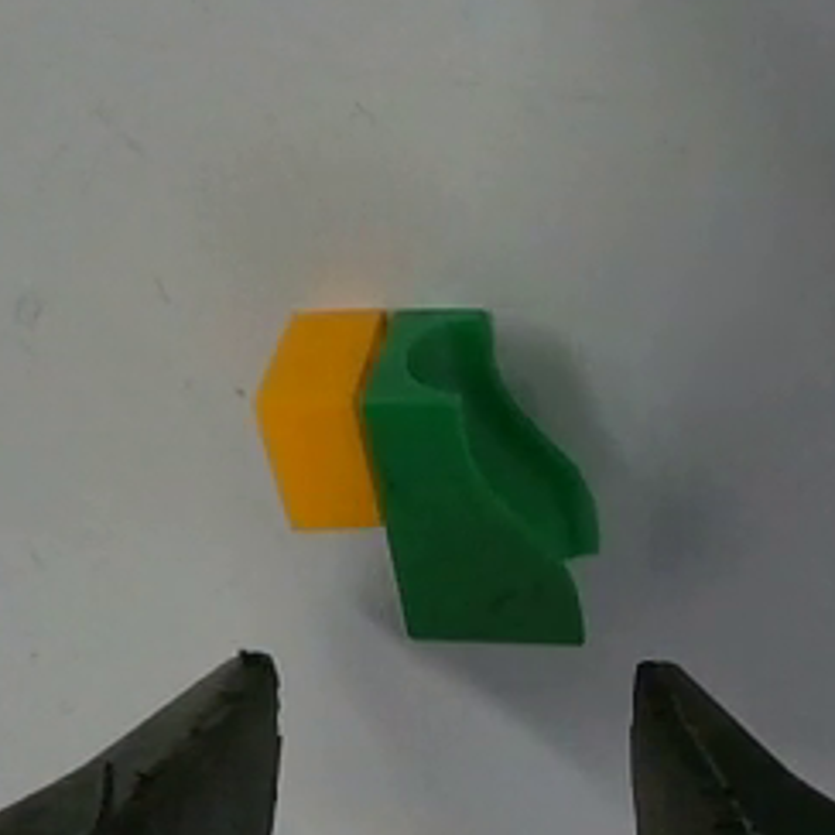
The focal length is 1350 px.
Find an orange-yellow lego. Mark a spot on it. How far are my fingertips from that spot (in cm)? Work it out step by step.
Where the fingertips would meet: pixel (448, 687), depth ≈ 14.9 cm
Orange-yellow lego: pixel (326, 347), depth ≈ 13.2 cm
Ahead = object depth − fingertip depth = 13.2 − 14.9 = -1.7 cm
Right of the fingertips ≈ -1.1 cm
Down from the fingertips ≈ -3.5 cm
Total distance = √(ahead² + right² + down²) = √((-1.7)² + (-1.1)² + (-3.5)²) = 4.0 cm
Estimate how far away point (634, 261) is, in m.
0.126
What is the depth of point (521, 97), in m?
0.117
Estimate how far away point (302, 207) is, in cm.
12.8
